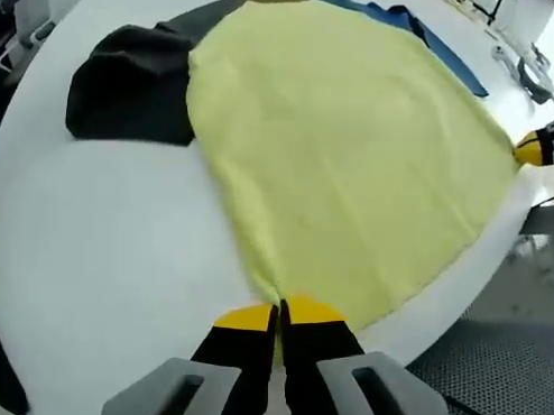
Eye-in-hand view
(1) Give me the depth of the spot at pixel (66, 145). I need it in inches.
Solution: 5.8 inches
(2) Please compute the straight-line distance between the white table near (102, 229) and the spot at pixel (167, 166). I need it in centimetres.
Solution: 6.4 centimetres
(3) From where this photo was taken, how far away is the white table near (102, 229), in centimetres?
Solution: 12.9 centimetres
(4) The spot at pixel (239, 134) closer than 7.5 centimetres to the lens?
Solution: No
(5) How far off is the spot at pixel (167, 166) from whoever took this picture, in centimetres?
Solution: 14.9 centimetres
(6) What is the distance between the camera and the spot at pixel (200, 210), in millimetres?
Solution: 140 millimetres
